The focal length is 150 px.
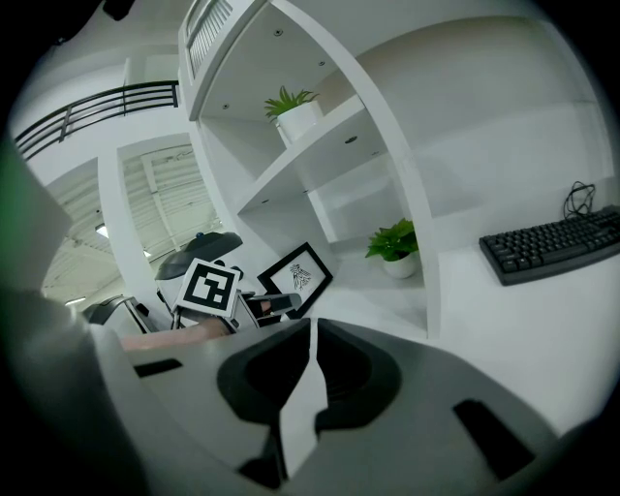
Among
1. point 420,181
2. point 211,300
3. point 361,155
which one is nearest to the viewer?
point 420,181

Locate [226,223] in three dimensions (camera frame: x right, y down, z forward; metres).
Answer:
(-0.765, -0.221, 1.180)

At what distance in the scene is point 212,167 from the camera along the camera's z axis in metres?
0.24

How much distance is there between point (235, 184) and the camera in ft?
0.86

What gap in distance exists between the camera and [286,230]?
337mm

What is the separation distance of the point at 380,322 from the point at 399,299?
50 millimetres

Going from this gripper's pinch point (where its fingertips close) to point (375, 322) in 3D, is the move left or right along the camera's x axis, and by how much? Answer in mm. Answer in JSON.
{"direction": "right", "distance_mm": 103}

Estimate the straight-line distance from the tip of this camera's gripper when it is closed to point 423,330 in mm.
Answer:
161

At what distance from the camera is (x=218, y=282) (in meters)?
0.16

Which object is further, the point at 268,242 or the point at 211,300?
the point at 268,242

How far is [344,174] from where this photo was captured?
0.43 meters

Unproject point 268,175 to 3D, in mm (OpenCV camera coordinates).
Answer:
(-55, -92, 171)

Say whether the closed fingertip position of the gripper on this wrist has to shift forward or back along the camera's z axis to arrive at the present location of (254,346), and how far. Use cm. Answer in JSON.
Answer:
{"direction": "back", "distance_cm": 4.6}

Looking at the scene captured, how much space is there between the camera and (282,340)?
0.237 ft

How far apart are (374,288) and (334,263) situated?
0.20 m

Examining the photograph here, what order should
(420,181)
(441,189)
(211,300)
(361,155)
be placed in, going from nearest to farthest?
(420,181) < (211,300) < (361,155) < (441,189)

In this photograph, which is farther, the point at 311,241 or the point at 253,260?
the point at 311,241

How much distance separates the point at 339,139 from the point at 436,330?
0.24 metres

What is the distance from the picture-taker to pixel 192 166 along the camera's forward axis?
1910mm

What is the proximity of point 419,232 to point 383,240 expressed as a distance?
141 millimetres

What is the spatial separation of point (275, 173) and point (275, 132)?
326mm

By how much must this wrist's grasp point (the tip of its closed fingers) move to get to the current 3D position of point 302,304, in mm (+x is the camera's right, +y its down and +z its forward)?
(-12, 60, 174)

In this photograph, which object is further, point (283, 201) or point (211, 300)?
point (283, 201)

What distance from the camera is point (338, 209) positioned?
1.620 feet

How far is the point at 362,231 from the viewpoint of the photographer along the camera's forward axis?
0.47 m

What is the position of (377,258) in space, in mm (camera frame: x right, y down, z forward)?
(164, 25, 350)

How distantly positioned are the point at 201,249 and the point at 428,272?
0.77m
